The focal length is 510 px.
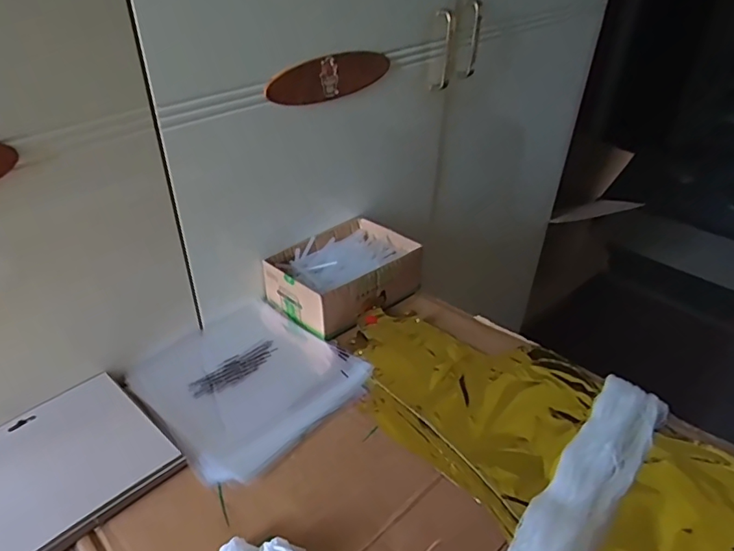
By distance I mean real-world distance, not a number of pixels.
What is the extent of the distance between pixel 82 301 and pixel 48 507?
297 millimetres

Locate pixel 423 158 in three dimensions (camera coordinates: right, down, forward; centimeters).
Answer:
(8.8, -18.9, 87.2)

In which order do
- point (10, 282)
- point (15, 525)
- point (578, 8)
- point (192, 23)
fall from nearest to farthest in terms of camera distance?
point (15, 525), point (10, 282), point (192, 23), point (578, 8)

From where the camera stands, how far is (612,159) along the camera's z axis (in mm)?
1612

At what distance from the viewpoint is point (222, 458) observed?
0.480m

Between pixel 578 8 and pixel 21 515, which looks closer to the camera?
pixel 21 515

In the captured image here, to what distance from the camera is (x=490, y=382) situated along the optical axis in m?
0.599

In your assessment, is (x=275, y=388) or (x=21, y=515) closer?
(x=21, y=515)

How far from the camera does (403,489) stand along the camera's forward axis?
46.8 centimetres

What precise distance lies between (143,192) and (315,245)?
244 mm

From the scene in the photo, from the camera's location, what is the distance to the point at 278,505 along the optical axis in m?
0.449

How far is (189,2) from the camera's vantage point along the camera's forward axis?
99.1cm

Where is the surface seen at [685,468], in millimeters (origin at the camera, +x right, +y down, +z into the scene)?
(305, 188, 514)

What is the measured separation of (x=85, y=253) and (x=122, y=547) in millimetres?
398

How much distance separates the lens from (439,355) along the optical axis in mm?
637

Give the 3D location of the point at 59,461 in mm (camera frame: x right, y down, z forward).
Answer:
(-303, 183, 464)

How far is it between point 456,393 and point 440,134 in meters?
0.467

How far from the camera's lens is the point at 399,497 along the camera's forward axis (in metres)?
0.461

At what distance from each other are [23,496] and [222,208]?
441 millimetres

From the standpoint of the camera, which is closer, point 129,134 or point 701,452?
point 701,452

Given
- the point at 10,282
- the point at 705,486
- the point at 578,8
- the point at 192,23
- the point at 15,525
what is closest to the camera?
the point at 15,525

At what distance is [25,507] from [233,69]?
2.949ft

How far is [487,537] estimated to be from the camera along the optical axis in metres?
0.437
